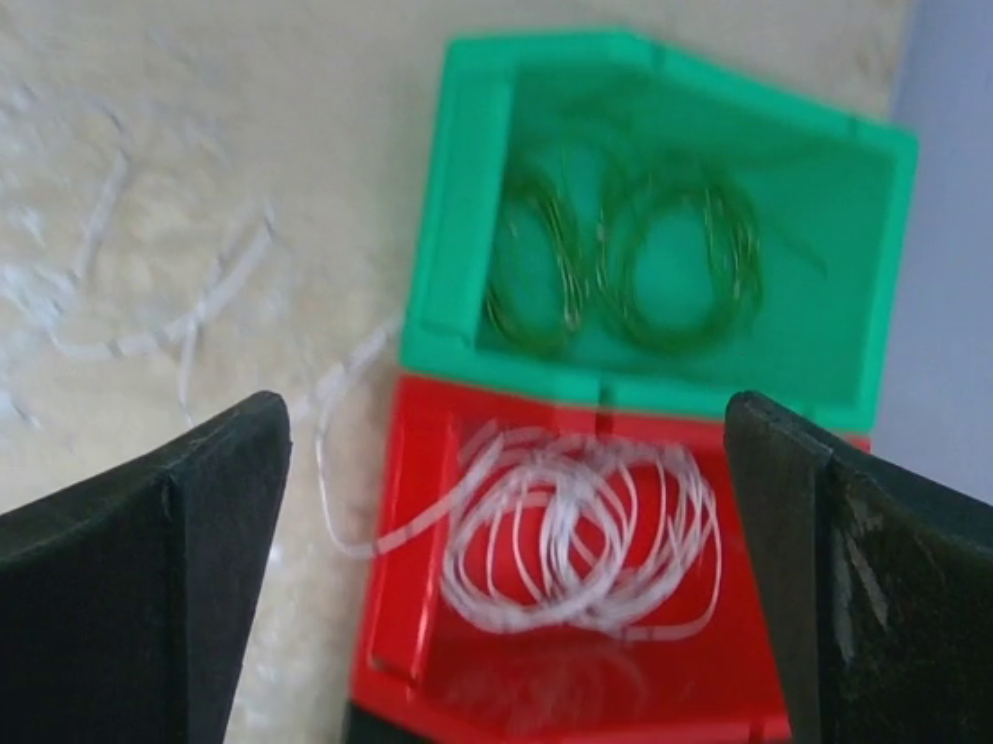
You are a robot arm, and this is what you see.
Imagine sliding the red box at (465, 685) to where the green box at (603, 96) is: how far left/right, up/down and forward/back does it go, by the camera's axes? 2 inches right, 9 inches up and 0 inches forward
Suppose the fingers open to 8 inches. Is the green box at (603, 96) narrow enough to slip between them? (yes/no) yes
